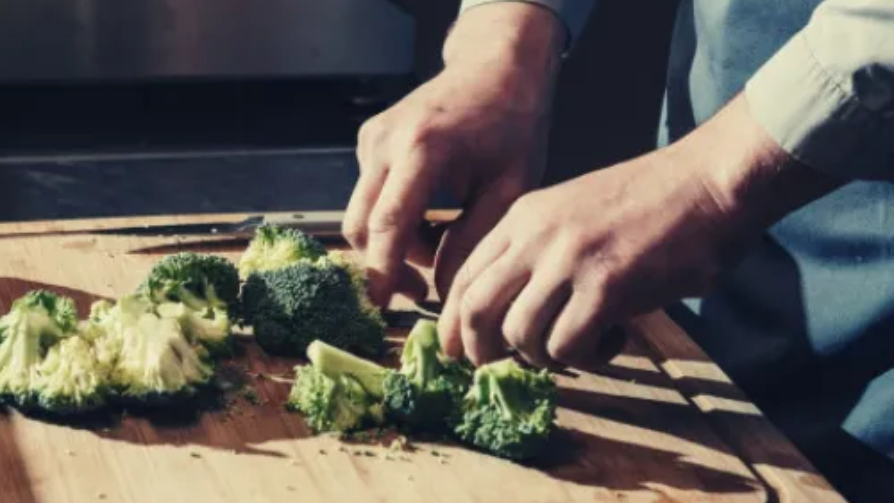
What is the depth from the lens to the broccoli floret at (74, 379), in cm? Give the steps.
Edges: (77, 332), (77, 416)
True size across the view ≈ 4.5 cm
Size in the image = 416 − 332 = 84 px
Focal length ≈ 2520 px
Depth = focal length × true size ÷ size in the image = 2520 × 4.5 ÷ 84 = 135.0 cm
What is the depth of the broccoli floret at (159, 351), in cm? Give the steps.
Edges: (96, 355), (208, 355)
True size across the view ≈ 6.1 cm
Size in the image = 208 − 96 = 112 px
Depth = focal length × true size ÷ size in the image = 2520 × 6.1 ÷ 112 = 137.2 cm
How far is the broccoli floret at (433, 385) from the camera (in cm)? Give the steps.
Edges: (435, 322), (396, 427)
True size across the view ≈ 6.0 cm
Size in the image = √((435 − 396)² + (427 − 322)²) = 112 px
Depth = focal length × true size ÷ size in the image = 2520 × 6.0 ÷ 112 = 135.0 cm
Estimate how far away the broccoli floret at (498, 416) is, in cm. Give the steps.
Edges: (526, 366), (493, 455)
True size across the view ≈ 5.0 cm
Size in the image = √((526 − 493)² + (455 − 366)²) = 95 px
Depth = focal length × true size ÷ size in the image = 2520 × 5.0 ÷ 95 = 132.6 cm
